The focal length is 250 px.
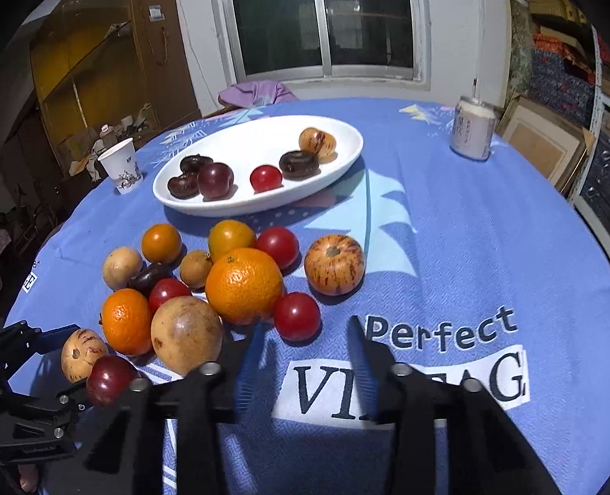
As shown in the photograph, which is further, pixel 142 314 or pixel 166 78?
pixel 166 78

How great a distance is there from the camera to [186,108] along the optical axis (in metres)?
1.180

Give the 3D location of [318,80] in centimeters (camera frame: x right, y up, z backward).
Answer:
(7.5, 96.7, -118.8)

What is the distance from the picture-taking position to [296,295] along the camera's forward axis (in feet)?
0.443

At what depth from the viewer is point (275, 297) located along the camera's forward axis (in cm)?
13.5

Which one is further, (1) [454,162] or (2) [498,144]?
(2) [498,144]

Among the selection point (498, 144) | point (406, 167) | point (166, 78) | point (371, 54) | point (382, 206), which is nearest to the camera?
point (382, 206)

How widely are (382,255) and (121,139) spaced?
1.695 m

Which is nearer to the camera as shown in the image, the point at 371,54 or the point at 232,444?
the point at 232,444

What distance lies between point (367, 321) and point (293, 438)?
78mm

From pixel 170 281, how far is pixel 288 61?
1.581 meters

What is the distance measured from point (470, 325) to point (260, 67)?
1.684 m

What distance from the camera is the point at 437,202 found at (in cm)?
21.8

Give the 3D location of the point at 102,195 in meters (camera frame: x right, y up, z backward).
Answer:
(-0.401, 0.110, -0.361)

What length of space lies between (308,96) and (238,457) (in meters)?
1.527

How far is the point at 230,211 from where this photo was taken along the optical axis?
200 mm

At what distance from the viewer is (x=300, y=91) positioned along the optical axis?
1237 mm

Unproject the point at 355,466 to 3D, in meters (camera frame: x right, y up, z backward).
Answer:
(0.024, -0.103, -0.080)

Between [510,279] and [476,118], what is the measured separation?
0.240 m

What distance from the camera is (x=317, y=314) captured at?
0.132 m

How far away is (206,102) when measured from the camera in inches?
50.37

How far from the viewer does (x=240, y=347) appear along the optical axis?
0.091 m

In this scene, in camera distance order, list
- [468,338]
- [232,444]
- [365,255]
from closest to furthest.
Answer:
[232,444] < [468,338] < [365,255]
